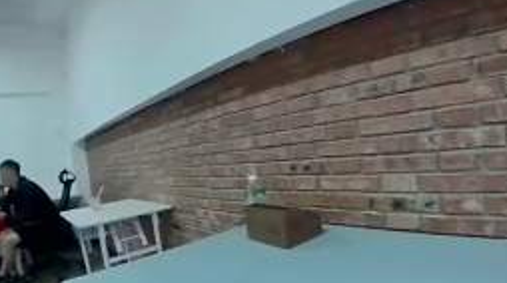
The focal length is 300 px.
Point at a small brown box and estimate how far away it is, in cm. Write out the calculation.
Location: (276, 226)
Opposite edges: (246, 227), (322, 227)
Apparent span = 322 − 246 = 76 px
Real span ≈ 23.8 cm
Distance from the camera = focal length × real span ÷ apparent span = 300 × 23.8 ÷ 76 = 93.9 cm
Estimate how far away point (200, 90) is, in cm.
152.4
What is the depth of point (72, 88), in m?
3.30
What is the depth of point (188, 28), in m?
1.31
